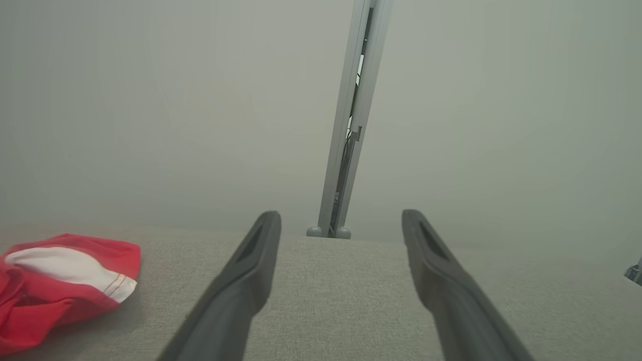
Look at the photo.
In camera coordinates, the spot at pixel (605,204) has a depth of 77.0 cm.
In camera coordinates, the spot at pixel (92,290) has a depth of 22.9 cm.
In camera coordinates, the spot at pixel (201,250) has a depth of 38.9 cm.
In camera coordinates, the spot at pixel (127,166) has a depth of 67.6 cm.
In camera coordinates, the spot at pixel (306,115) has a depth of 66.4 cm.
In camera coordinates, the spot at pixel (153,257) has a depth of 36.1 cm.
